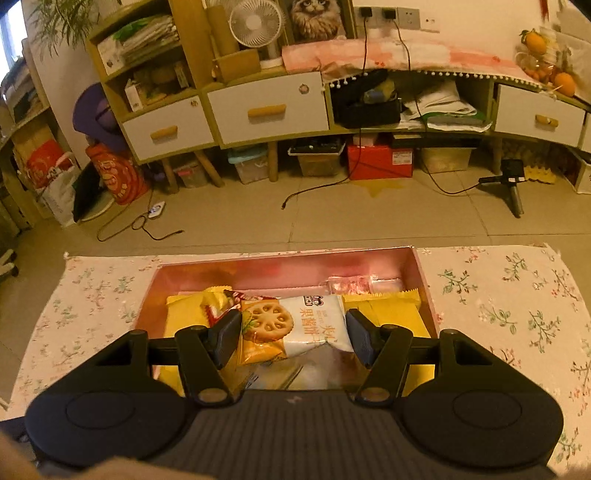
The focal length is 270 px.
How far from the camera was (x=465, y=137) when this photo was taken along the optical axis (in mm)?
730

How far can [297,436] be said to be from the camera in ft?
0.144

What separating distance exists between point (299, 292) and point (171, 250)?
72.9cm

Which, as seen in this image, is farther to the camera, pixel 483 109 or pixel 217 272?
pixel 483 109

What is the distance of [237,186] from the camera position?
1.039 m

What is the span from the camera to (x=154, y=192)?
1143 mm

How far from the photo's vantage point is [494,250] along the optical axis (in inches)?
9.85

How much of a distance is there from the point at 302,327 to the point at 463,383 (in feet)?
0.279

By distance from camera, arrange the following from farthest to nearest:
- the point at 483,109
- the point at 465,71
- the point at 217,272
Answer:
1. the point at 483,109
2. the point at 465,71
3. the point at 217,272

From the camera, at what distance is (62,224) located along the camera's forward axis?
1191mm

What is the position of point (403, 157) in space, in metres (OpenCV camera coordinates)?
(0.369, -0.316, 0.835)

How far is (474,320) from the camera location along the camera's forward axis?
205 mm

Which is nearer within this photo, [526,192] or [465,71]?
[465,71]

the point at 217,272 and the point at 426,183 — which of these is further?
the point at 426,183

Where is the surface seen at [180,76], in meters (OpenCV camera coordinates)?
(-0.421, -0.652, 0.808)

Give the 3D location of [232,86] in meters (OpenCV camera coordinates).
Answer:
(-0.186, -0.503, 0.714)

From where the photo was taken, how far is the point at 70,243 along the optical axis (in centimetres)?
107.3

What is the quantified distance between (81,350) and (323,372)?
0.306 metres

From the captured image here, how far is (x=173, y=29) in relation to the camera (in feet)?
1.866

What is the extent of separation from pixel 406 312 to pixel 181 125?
0.941 meters

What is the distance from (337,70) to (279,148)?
367mm

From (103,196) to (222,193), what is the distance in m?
0.866

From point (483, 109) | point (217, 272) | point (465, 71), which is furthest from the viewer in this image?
point (483, 109)
